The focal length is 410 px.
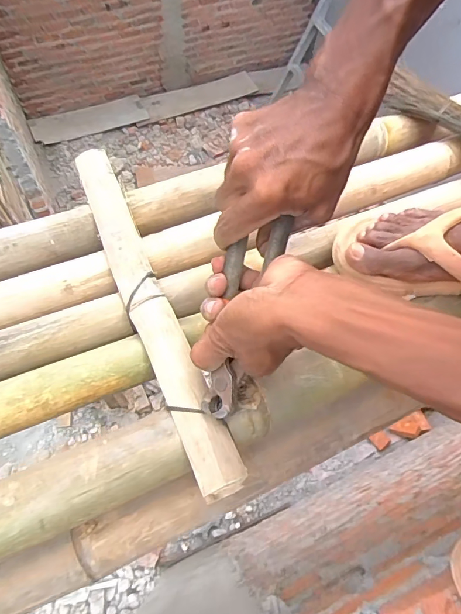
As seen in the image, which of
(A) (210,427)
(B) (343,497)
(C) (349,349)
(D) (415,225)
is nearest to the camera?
(C) (349,349)

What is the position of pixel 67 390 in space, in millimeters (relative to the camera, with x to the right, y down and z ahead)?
(-150, 77, 379)

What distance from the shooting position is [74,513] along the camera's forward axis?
1.085ft

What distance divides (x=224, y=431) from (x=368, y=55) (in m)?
0.295

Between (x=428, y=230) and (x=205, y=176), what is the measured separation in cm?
27.0

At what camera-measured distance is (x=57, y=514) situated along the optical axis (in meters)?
0.325

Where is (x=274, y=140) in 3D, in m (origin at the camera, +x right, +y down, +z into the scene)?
(0.030, -0.116, 0.286)

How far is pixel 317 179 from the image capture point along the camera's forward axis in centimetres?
28.8

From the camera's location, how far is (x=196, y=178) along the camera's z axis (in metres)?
0.520

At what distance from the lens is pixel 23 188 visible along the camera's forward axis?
211.3cm

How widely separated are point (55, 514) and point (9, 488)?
0.042 m

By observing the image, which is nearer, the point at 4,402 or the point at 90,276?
the point at 4,402

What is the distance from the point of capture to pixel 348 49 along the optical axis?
270 mm

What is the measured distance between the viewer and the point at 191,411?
14.02 inches

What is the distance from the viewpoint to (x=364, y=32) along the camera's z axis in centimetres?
26.2

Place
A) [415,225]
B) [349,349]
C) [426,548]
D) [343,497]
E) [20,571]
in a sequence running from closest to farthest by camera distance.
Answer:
[349,349] < [20,571] < [415,225] < [426,548] < [343,497]

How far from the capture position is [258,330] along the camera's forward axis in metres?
0.291

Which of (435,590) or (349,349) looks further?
(435,590)

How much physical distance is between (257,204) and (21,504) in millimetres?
290

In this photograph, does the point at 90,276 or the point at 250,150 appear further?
the point at 90,276

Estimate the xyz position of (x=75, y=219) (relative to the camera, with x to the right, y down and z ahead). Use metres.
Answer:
(-0.177, -0.100, 0.471)

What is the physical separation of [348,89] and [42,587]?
500 mm

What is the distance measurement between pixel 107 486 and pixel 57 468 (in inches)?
1.73
